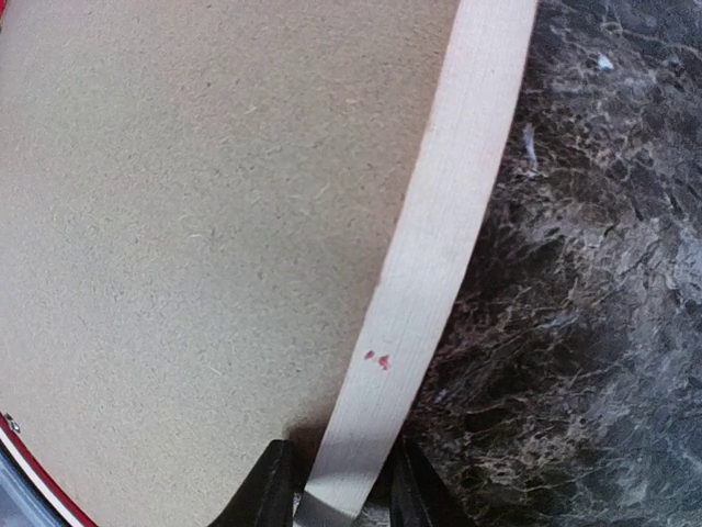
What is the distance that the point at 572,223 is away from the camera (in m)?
0.076

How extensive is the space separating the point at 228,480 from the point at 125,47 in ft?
0.499

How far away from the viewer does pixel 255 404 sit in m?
0.099

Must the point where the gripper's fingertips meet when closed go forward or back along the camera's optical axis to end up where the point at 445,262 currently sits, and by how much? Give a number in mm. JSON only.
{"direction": "back", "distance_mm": 22}

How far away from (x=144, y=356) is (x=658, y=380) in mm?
152

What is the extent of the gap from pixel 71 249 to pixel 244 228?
7.8cm

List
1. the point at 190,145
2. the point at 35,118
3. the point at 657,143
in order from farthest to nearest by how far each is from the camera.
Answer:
the point at 35,118
the point at 190,145
the point at 657,143

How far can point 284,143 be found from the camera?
0.298 feet

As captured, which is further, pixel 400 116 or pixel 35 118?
pixel 35 118

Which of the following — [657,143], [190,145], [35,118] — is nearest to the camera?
[657,143]

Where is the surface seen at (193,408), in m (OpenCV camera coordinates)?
(-0.046, 0.045, 0.105)

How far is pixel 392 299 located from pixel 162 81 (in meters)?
0.094

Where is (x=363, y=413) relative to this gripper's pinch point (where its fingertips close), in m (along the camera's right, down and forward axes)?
(0.005, -0.019, -0.016)

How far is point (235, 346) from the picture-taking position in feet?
0.324

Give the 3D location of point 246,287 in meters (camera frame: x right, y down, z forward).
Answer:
(-0.025, 0.006, 0.097)

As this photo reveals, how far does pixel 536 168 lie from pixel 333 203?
4.9cm

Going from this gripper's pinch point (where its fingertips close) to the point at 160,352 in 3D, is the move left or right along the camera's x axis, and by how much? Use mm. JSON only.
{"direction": "left", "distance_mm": 57}

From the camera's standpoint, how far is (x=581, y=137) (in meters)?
0.073

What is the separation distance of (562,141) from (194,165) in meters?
0.096

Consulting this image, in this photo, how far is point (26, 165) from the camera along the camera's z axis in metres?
0.125

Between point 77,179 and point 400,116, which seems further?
point 77,179

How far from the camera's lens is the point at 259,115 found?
0.092 meters

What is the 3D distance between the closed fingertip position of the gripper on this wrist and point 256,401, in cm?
2.8

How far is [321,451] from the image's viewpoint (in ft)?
0.272

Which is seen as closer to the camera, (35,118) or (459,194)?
(459,194)

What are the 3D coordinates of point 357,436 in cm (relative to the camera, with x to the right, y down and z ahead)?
(0.4, 3.9, 7.9)

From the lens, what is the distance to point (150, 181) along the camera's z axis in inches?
4.01
